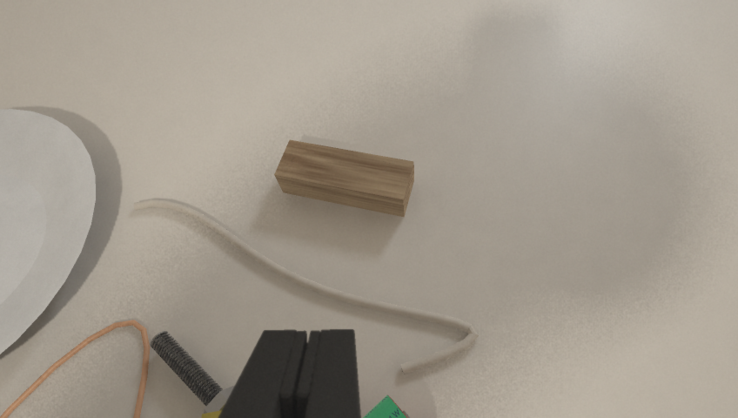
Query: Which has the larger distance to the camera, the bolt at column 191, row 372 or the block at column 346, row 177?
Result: block
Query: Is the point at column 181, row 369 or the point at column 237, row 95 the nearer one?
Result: point at column 181, row 369
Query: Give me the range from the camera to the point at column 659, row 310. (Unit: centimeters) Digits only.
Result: 25.4
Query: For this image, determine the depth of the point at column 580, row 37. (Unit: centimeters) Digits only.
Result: 35.9
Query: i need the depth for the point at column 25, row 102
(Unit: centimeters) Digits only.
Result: 38.3
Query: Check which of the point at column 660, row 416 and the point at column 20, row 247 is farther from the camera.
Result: point at column 20, row 247
